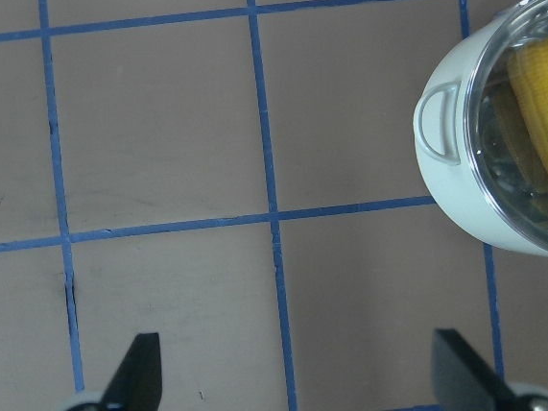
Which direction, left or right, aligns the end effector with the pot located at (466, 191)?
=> right
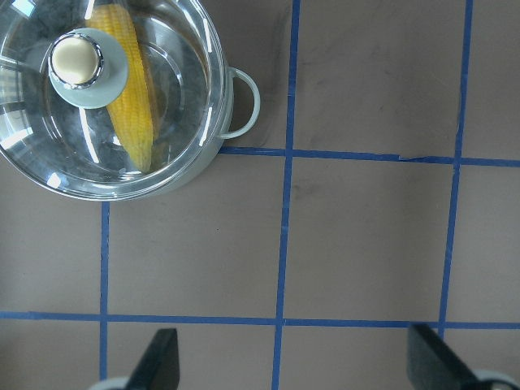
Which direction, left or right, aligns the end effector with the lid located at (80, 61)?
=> left
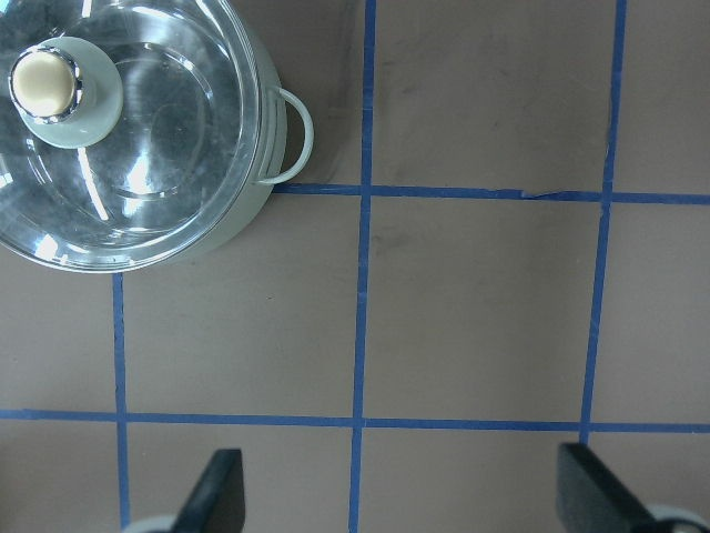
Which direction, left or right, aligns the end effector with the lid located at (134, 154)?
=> left
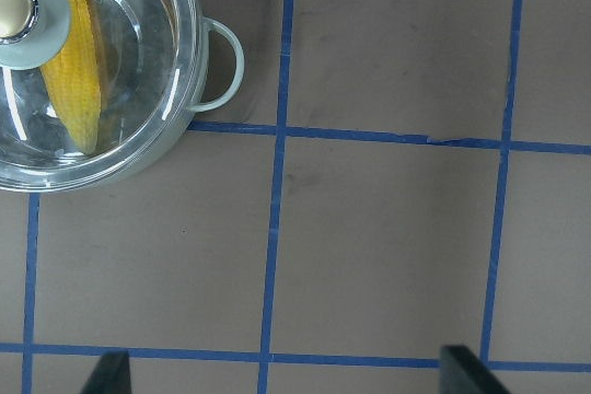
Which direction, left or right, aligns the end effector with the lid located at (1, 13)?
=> left
